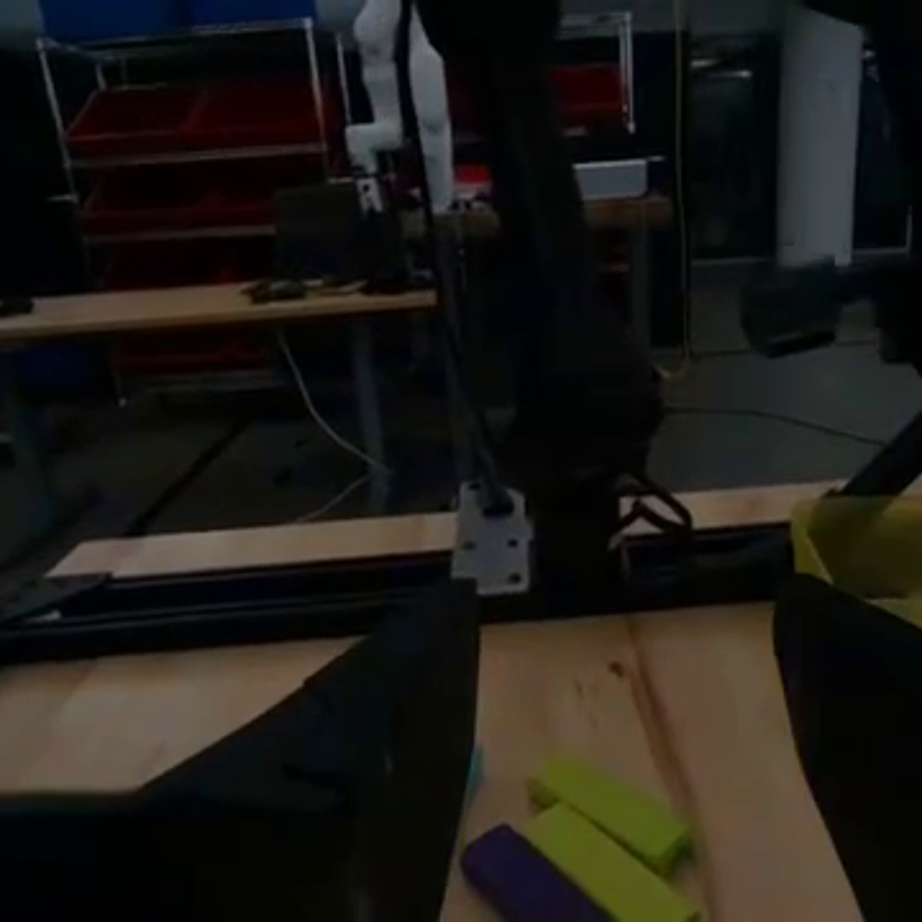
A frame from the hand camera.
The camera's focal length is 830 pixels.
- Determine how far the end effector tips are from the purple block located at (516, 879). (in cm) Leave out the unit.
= 24.3
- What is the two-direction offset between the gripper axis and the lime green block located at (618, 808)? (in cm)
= 1.6 to the right and 19.3 down
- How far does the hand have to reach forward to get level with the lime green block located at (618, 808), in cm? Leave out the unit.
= 17.7
